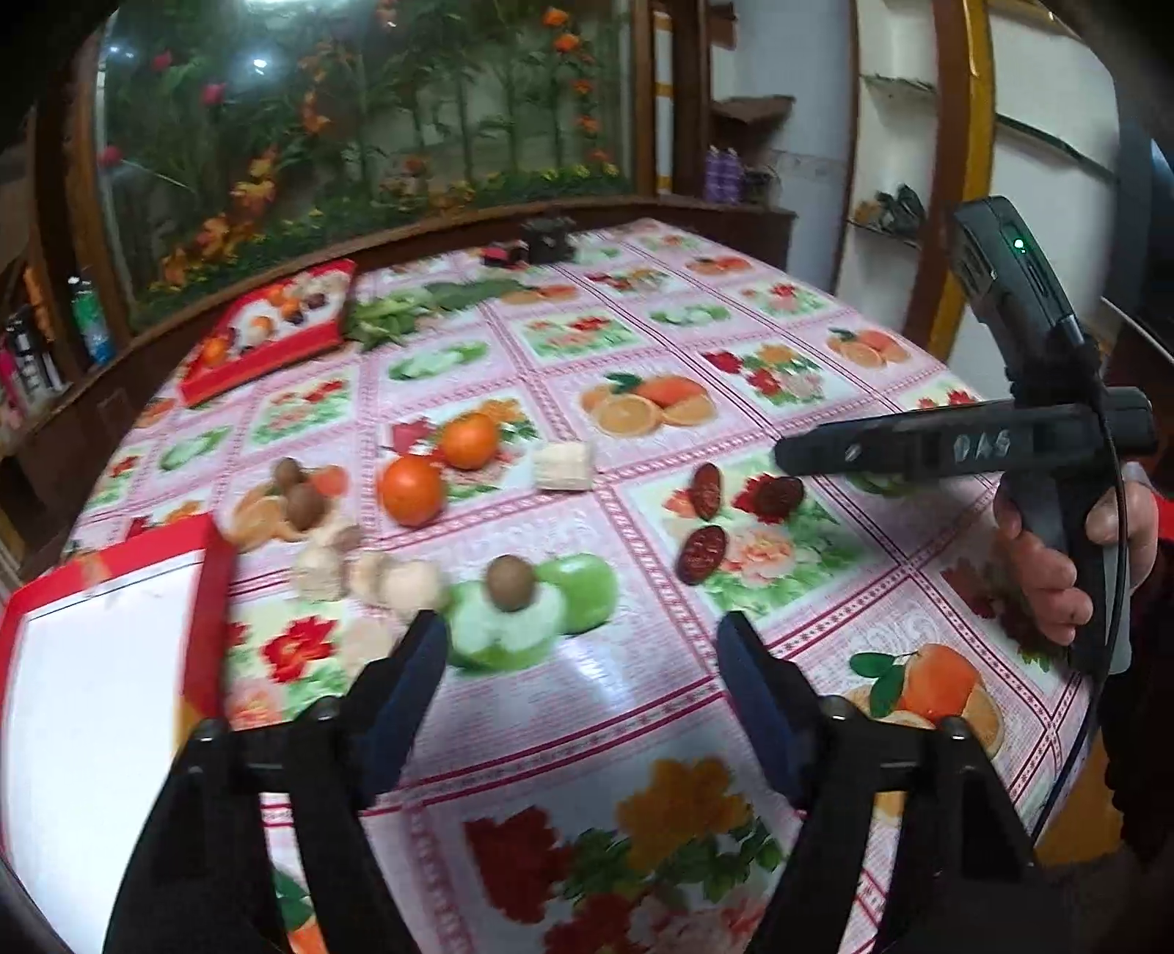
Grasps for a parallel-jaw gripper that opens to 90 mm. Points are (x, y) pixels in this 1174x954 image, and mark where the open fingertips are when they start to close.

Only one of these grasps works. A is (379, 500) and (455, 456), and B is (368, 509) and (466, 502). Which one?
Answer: B

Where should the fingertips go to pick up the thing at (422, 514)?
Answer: [[365, 525], [466, 484]]

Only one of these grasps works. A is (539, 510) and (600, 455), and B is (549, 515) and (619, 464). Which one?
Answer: A

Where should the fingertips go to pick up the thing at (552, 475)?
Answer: [[522, 452], [620, 516]]

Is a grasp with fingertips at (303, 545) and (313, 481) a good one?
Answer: Yes

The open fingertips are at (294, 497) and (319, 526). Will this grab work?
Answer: Yes

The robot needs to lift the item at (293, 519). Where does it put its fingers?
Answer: [[271, 539], [340, 484]]

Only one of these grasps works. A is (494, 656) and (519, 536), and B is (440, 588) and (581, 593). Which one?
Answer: A

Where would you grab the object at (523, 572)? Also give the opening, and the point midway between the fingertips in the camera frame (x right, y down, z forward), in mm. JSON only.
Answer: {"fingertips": [[464, 603], [564, 578]], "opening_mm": 42, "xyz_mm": [-27, 38, 180]}

